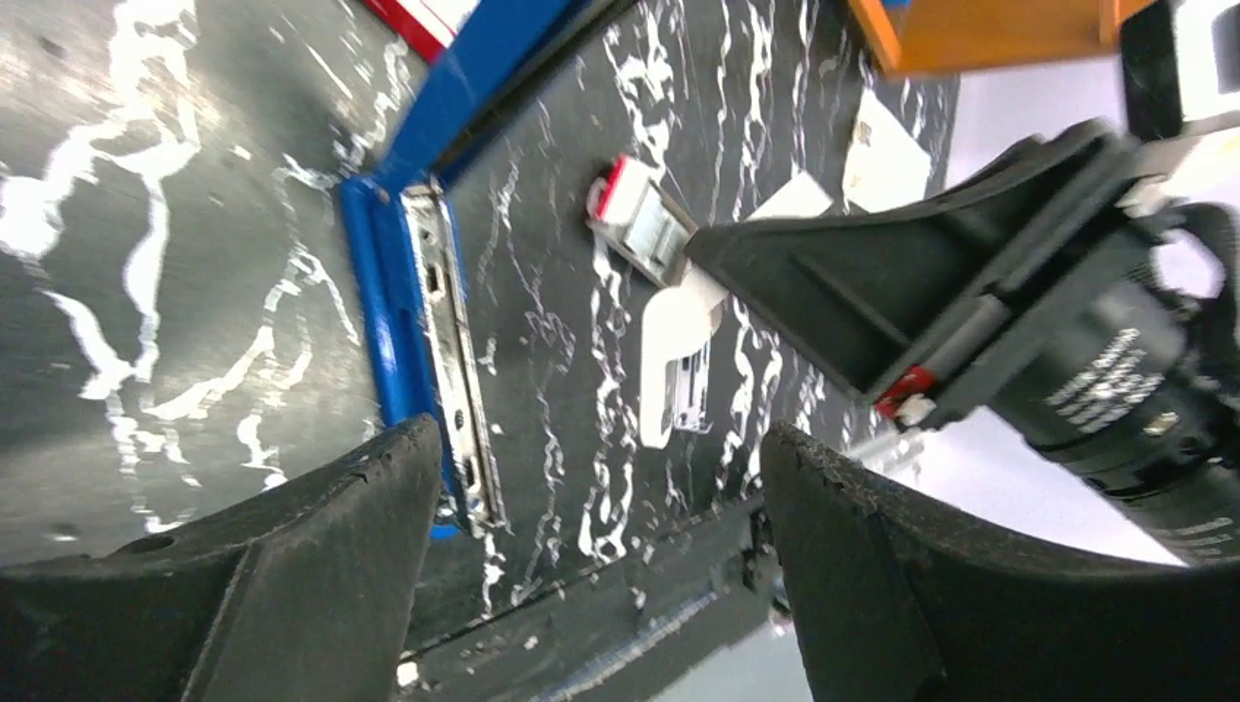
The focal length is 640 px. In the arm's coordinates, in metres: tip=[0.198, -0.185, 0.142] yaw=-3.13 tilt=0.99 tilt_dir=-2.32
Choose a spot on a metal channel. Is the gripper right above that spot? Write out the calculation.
Metal channel: at (445, 321)
Spot straight below the gripper: (349, 351)
Error right in the image ≈ 0.023 m
Error up in the image ≈ 0.013 m
Image right, in the arm's axes = (cos(yaw), sin(yaw)) = (cos(-3.13), sin(-3.13)) = (-1.000, -0.012)
Image up, in the arm's axes = (-sin(yaw), cos(yaw)) = (0.012, -1.000)
Move = error right × image right + error up × image up = 0.023 × (-1.000, -0.012) + 0.013 × (0.012, -1.000) = (-0.023, -0.013) m
Target = tip + move = (0.198, -0.185) + (-0.023, -0.013) = (0.175, -0.198) m
Length of the move = √((-0.023)² + (-0.013)²) = 0.026 m
Lined up (within 0.02 m)? 0.026 ≥ 0.02, so no
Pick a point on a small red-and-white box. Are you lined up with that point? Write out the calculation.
Small red-and-white box: at (427, 29)
Spot straight below the gripper: (349, 351)
Error right in the image ≈ 0.029 m
Error up in the image ≈ 0.114 m
Image right, in the arm's axes = (cos(yaw), sin(yaw)) = (cos(-3.13), sin(-3.13)) = (-1.000, -0.012)
Image up, in the arm's axes = (-sin(yaw), cos(yaw)) = (0.012, -1.000)
Move = error right × image right + error up × image up = 0.029 × (-1.000, -0.012) + 0.114 × (0.012, -1.000) = (-0.028, -0.114) m
Target = tip + move = (0.198, -0.185) + (-0.028, -0.114) = (0.170, -0.299) m
Length of the move = √((-0.028)² + (-0.114)²) = 0.117 m
Lined up (within 0.02 m)? 0.117 ≥ 0.02, so no
